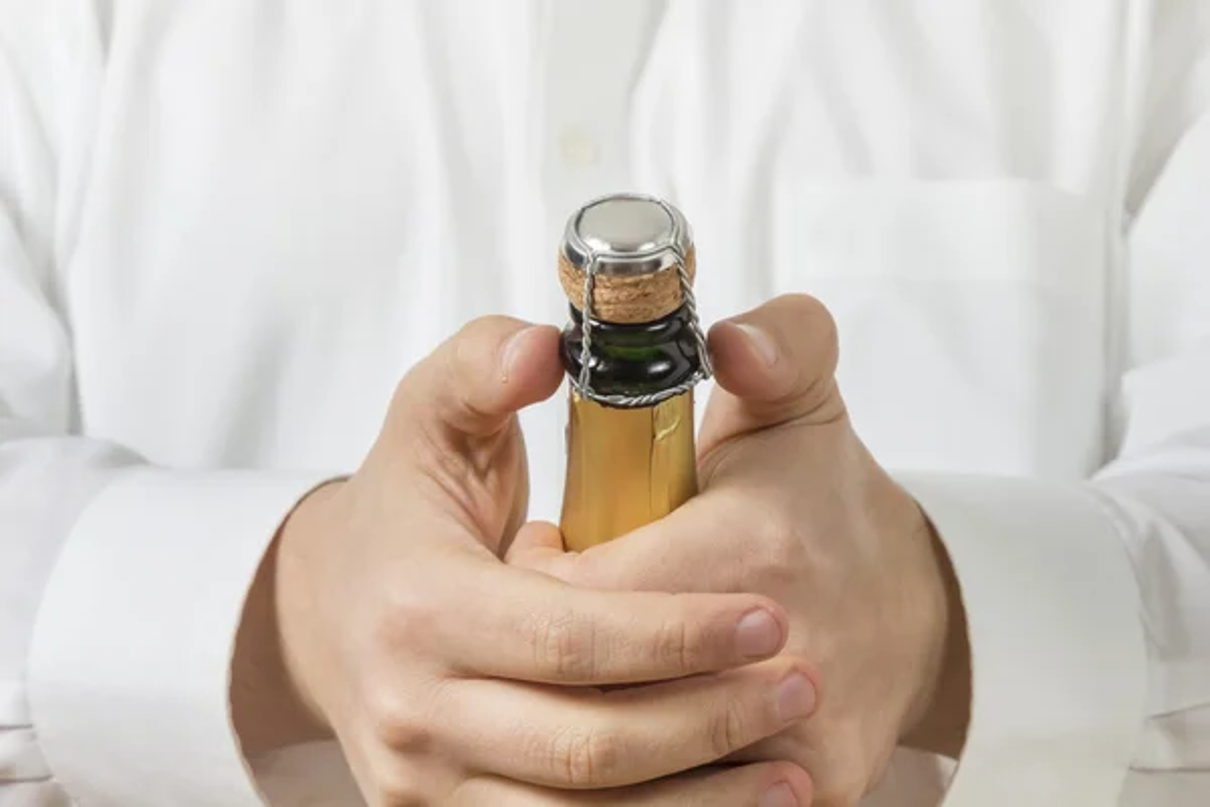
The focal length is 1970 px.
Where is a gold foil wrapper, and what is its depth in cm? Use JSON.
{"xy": [626, 467], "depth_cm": 51.4}
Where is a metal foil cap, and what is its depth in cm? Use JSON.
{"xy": [628, 259], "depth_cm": 45.8}
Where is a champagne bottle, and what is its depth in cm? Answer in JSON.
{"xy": [628, 368], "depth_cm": 47.3}
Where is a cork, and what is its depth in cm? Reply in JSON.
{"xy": [628, 291], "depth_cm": 46.1}
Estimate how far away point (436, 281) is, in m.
0.77
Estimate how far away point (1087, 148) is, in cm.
76.5
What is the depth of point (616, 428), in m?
0.50
